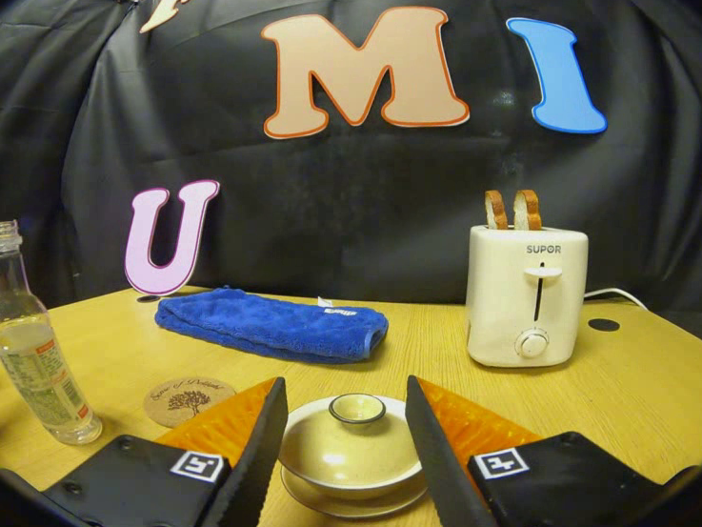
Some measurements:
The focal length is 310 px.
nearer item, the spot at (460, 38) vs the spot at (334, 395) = spot at (334, 395)
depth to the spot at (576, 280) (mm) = 274
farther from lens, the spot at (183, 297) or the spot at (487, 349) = spot at (183, 297)
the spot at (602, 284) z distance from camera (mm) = 511
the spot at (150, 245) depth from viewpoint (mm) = 699
